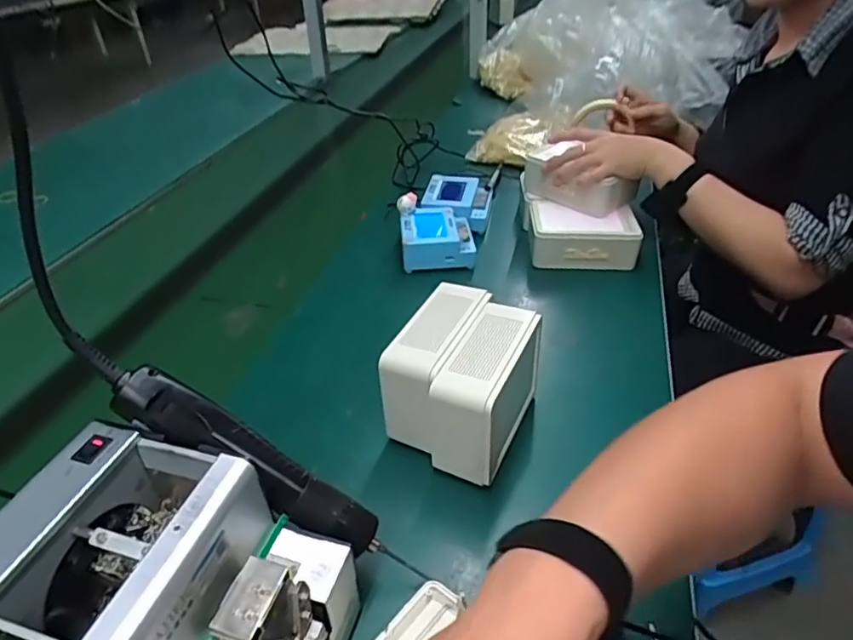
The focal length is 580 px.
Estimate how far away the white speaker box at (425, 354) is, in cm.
55.2
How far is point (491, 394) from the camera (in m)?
0.489
